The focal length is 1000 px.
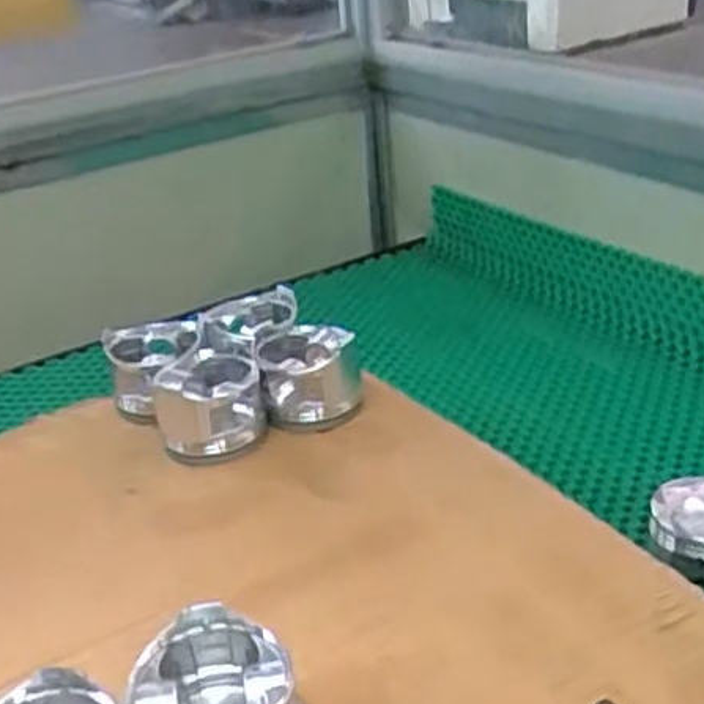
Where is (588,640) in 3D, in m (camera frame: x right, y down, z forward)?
(0.135, 0.166, 0.575)

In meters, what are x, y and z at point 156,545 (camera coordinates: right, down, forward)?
(-0.137, 0.136, 0.692)

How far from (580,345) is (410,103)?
0.413 m

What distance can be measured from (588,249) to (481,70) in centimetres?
24.9

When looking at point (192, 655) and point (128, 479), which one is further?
point (128, 479)

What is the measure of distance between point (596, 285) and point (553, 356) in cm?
11.8

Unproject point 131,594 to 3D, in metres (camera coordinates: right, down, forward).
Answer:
(-0.145, 0.160, 0.648)

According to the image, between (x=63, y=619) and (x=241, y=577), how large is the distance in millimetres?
119

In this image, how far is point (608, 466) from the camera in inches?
36.30

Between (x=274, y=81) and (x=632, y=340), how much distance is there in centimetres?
57.0

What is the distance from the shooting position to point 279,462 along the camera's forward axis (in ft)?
2.517

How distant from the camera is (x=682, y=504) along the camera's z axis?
75.8 cm

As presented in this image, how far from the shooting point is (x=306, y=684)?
22.01 inches

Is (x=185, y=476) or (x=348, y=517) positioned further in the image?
(x=185, y=476)

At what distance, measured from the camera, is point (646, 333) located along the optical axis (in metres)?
1.120

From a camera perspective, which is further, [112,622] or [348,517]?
[348,517]

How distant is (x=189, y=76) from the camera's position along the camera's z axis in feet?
3.948

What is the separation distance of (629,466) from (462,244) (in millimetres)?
501

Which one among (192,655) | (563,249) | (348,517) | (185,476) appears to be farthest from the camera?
(563,249)

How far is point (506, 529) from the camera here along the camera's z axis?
26.13 inches

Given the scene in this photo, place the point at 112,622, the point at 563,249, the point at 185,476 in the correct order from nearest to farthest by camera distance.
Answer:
the point at 112,622 → the point at 185,476 → the point at 563,249

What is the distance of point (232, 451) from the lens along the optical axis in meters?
0.767

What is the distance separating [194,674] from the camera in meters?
0.535
